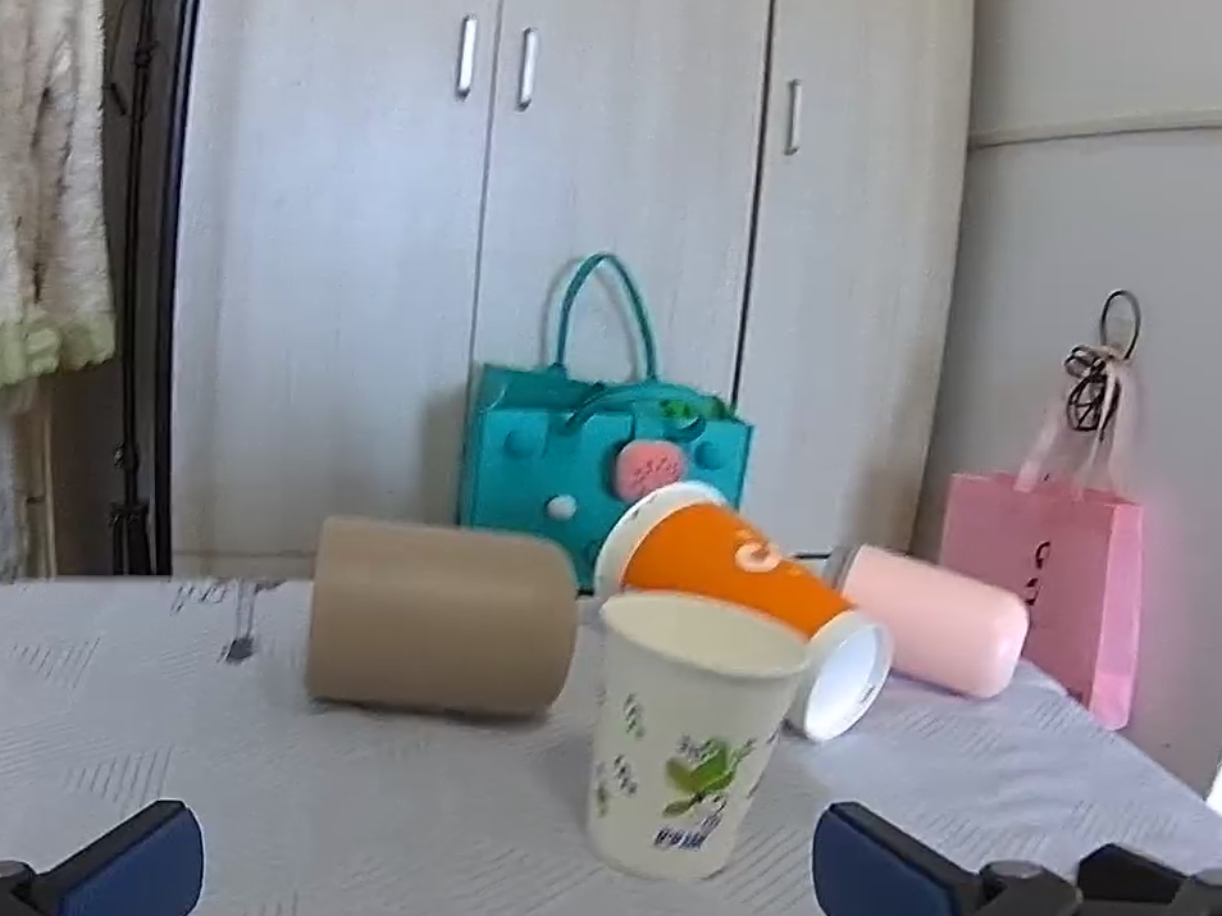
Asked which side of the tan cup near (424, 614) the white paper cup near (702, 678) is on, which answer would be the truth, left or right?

right

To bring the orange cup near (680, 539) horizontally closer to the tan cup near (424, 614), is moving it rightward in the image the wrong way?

yes

